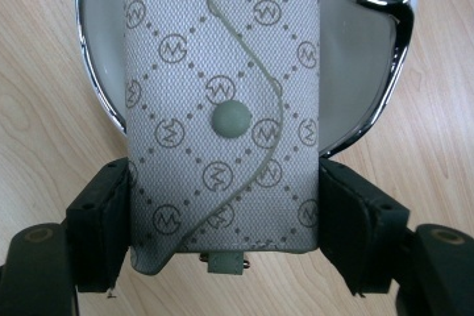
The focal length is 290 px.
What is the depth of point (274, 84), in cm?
7.9
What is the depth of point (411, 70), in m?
0.23
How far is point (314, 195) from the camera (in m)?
0.08
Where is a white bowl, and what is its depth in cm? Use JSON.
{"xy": [100, 79], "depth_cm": 11.9}
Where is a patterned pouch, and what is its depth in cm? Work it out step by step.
Position in the image: (223, 124)
Edge pixels: (128, 136), (316, 136)
Size in pixels = 316 - 128 = 188 px
Real size ~ 5.4 cm
Distance from the camera = focal length * real size / size in pixels = 290 * 5.4 / 188 = 8.3 cm
